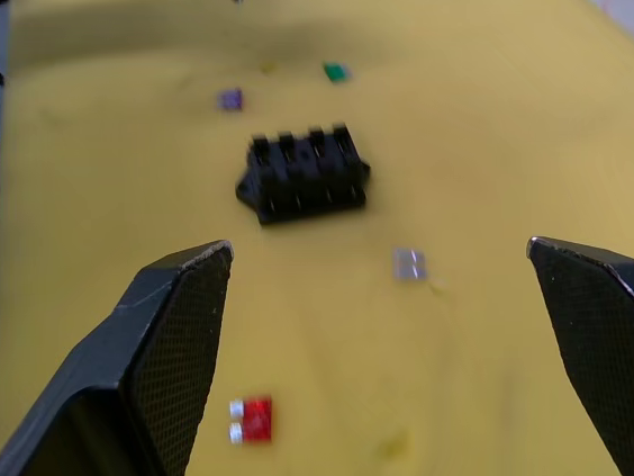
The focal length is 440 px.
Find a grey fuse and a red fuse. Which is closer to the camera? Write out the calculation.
Grey fuse: pixel (409, 263), depth ≈ 23.3 cm
Red fuse: pixel (251, 418), depth ≈ 18.9 cm
Comparison: 18.9 < 23.3
Closer: red fuse
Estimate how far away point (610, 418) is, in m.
0.073
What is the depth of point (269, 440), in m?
0.186
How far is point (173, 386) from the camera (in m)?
0.068
